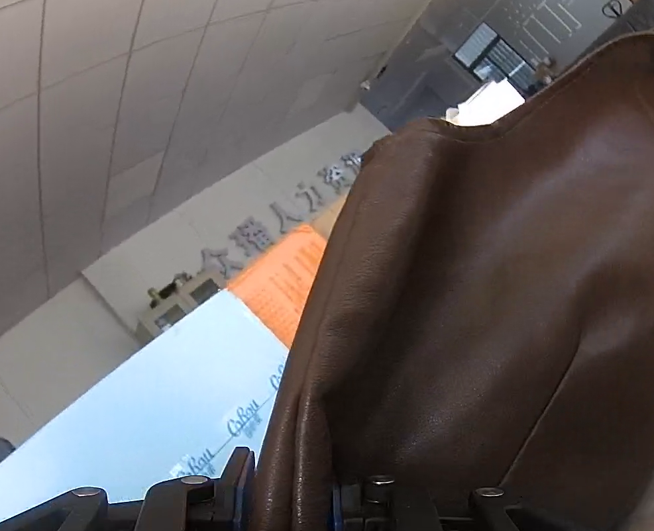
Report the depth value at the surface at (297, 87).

477.8 centimetres

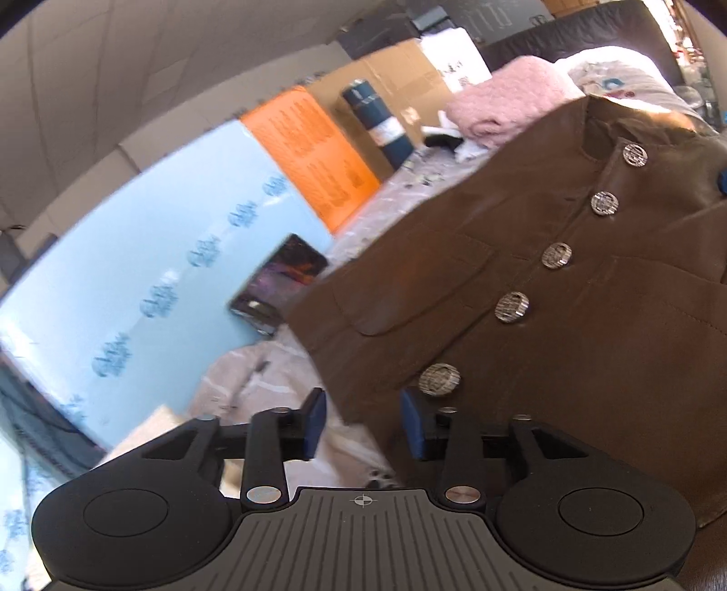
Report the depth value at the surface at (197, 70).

282.7 centimetres

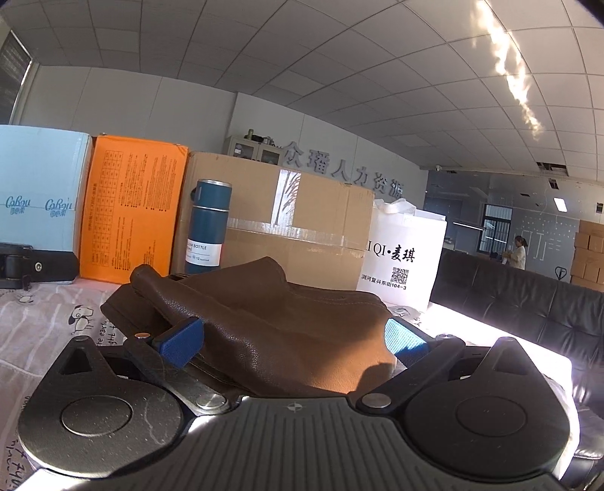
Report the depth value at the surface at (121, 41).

213.3 centimetres

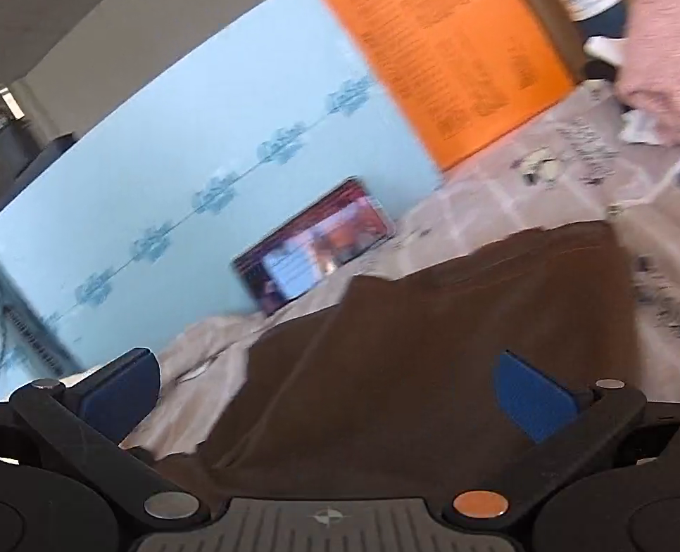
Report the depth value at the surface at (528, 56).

54.2 centimetres

